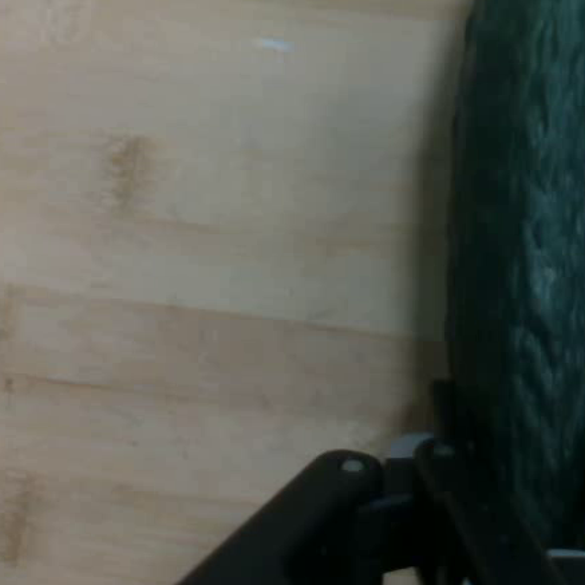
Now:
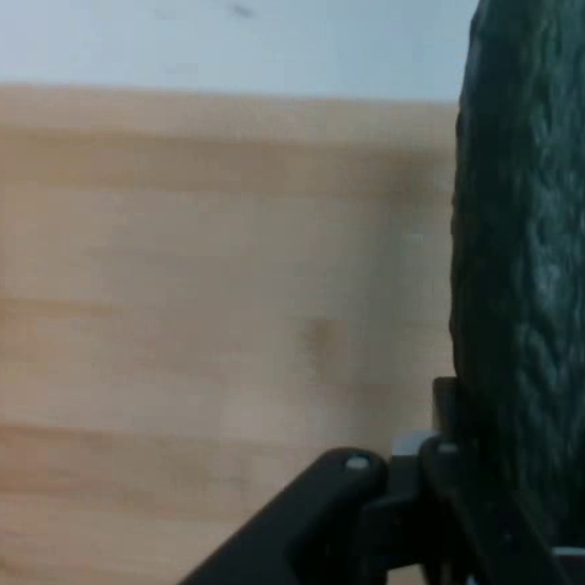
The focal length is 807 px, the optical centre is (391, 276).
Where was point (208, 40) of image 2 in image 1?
out of view
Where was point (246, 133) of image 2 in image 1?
out of view
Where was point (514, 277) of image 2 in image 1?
moved
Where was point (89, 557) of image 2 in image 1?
out of view
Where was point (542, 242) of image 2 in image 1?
moved
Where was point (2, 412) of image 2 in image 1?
out of view
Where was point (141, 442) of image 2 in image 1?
out of view
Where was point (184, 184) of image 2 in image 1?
out of view
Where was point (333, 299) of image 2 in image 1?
[152, 111]
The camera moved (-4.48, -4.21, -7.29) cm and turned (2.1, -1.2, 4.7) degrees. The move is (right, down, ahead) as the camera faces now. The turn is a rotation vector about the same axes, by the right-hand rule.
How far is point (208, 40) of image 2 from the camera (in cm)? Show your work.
Same point in image 1: out of view, so can't triangulate
Estimated depth ~ 34.2 cm
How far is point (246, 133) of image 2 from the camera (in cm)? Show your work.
Same point in image 1: out of view, so can't triangulate
Estimated depth ~ 32.7 cm
